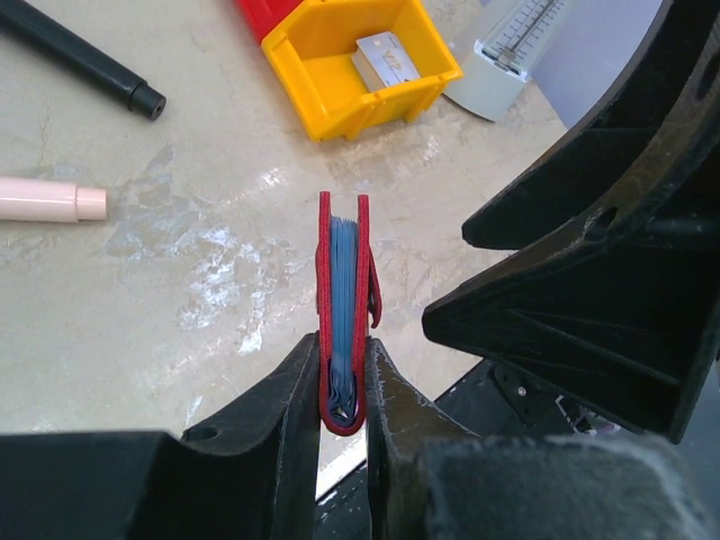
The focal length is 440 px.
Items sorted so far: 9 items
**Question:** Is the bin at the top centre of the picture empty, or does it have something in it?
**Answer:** The bin has a small item in it.

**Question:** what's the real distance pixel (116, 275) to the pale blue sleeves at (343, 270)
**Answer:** 0.29 m

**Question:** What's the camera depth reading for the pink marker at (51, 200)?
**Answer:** 0.33 m

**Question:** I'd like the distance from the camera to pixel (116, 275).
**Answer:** 0.35 m

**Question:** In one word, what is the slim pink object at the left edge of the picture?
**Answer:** Marker

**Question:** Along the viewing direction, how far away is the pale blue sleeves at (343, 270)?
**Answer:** 0.14 m

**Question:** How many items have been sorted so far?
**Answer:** So far, 9 items have been sorted.

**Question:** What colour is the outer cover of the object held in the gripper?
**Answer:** Red

